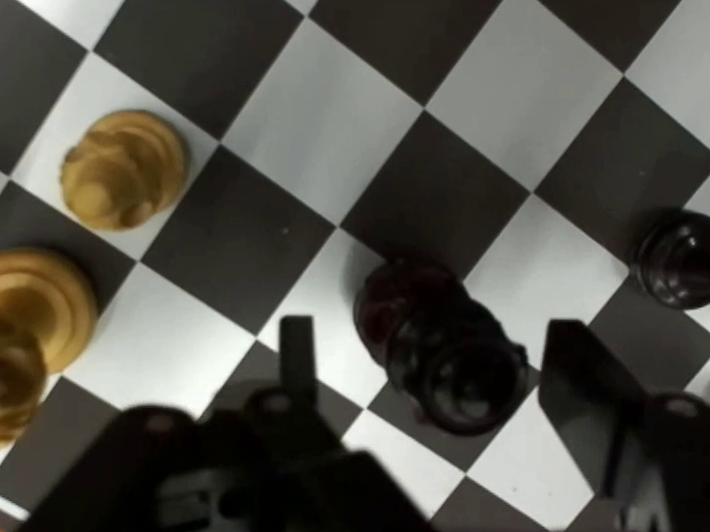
which farther pixel (615, 474) or pixel (507, 74) - pixel (507, 74)
pixel (187, 514) range from camera - 0.110 m
viewer distance to pixel (284, 182) - 0.201 m
measured distance pixel (615, 474) to pixel (187, 514) - 0.079 m
camera depth of pixel (288, 211) - 0.203 m
